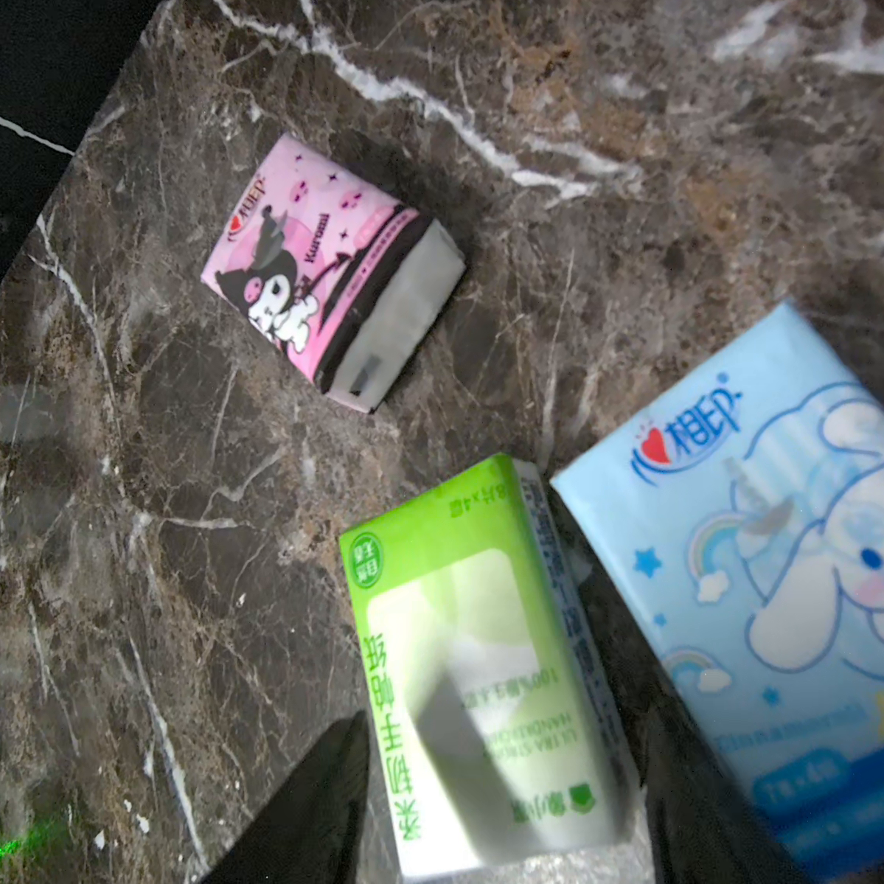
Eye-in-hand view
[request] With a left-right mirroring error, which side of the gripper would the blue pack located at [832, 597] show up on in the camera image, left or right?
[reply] left
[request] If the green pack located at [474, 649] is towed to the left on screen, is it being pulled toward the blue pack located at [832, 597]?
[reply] no
